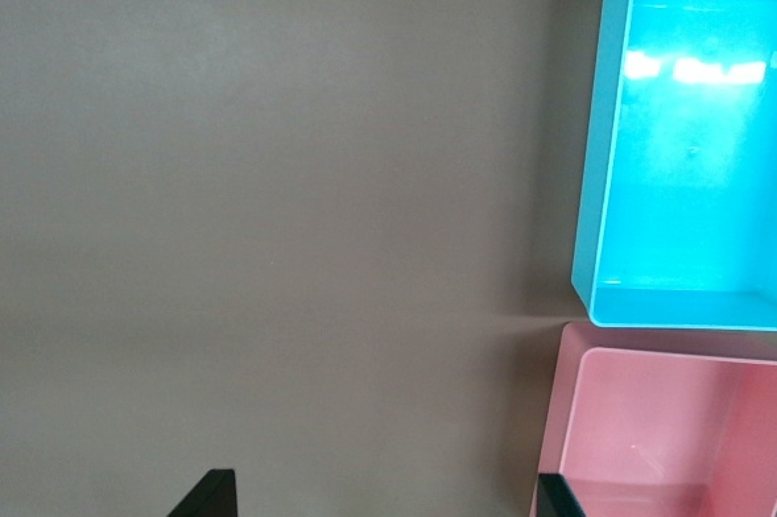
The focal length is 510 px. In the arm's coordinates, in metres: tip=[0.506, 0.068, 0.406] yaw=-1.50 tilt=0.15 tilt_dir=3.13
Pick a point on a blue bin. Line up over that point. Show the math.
Blue bin: pixel (587, 176)
Spot straight below the gripper: (416, 257)
Gap right in the picture ≈ 0.168 m
Gap up in the picture ≈ 0.082 m
Picture right, in the arm's axes = (cos(yaw), sin(yaw)) = (cos(-1.50), sin(-1.50)) = (0.071, -0.997)
Picture up, in the arm's axes = (-sin(yaw), cos(yaw)) = (0.997, 0.071)
Move = gap right × picture right + gap up × picture up = 0.168 × (0.071, -0.997) + 0.082 × (0.997, 0.071) = (0.094, -0.162) m
Target = tip + move = (0.506, 0.068) + (0.094, -0.162) = (0.600, -0.094) m
Length of the move = √(0.094² + (-0.162)²) = 0.187 m
Lined up already (within 0.02 m)? 0.187 ≥ 0.02, so no
